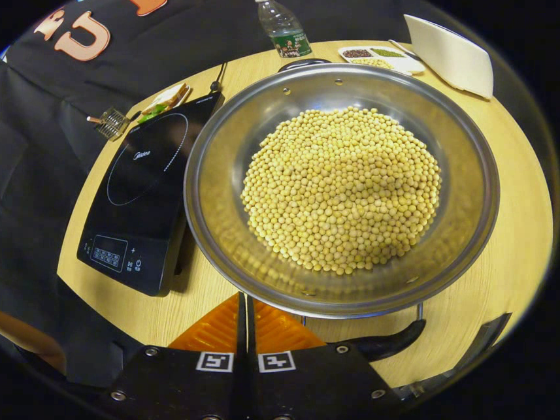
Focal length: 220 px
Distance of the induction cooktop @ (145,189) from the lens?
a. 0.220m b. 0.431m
a
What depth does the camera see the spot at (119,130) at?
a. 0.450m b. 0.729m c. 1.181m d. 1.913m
a
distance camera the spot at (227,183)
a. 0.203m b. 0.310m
a
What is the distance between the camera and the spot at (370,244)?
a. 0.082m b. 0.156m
b
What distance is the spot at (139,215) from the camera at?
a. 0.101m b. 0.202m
b
